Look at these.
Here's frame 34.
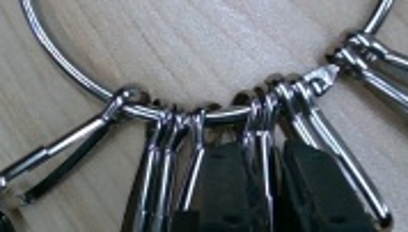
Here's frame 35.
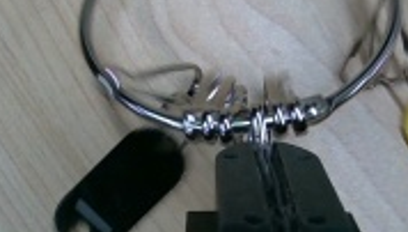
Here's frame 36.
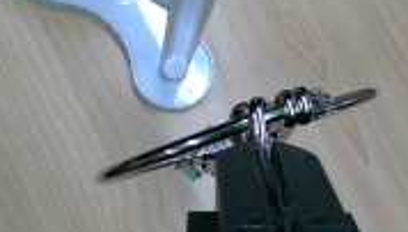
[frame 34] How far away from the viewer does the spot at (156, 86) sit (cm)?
Approximately 11.3 centimeters.
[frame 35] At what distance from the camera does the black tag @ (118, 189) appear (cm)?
The black tag @ (118, 189) sits about 15.7 centimeters away.
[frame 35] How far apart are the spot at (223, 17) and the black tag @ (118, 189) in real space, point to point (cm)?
I'd say 6.4 centimeters.
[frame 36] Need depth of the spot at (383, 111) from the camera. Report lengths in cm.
Roughly 38.4 centimeters.
